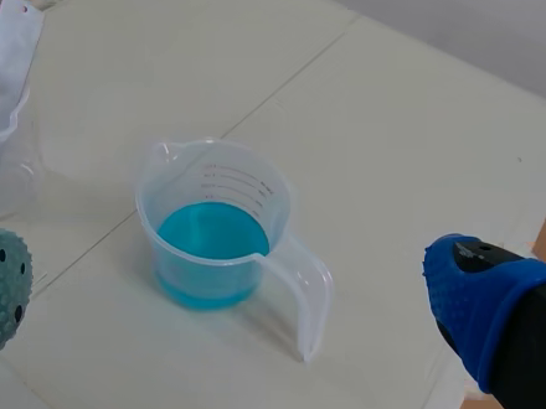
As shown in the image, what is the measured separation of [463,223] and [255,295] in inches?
7.46

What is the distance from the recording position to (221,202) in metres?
0.344

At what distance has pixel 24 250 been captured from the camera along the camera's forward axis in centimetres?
10.8

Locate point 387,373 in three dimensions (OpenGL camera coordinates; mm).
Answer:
(76, -112, -315)

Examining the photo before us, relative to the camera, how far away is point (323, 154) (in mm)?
436

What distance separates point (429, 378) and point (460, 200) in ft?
0.556

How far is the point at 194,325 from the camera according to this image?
0.321 meters

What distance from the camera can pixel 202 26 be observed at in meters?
0.534

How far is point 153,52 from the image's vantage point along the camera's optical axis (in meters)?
0.498

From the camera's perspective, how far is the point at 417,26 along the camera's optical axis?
2.335 feet

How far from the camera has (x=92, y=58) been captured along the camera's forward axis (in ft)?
1.579

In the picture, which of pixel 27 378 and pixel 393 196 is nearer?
pixel 27 378

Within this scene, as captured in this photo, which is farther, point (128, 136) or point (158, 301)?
point (128, 136)

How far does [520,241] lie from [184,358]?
28.6 cm

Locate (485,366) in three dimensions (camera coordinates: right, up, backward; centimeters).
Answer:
(4.1, -3.1, -9.1)

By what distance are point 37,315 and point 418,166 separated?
13.01 inches
